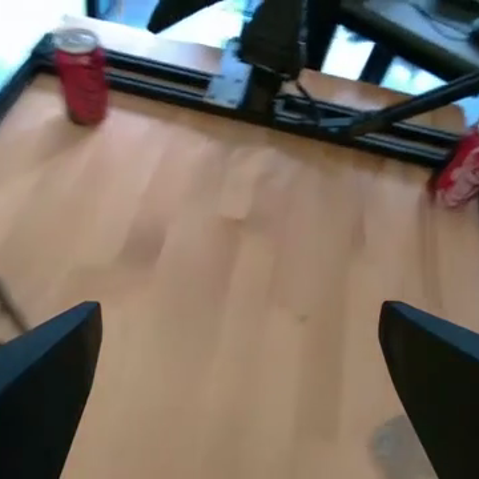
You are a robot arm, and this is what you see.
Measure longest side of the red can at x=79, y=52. about 12.5 cm
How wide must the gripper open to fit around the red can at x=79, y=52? about 5.8 cm
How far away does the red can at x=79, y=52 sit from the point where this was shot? about 54.8 cm
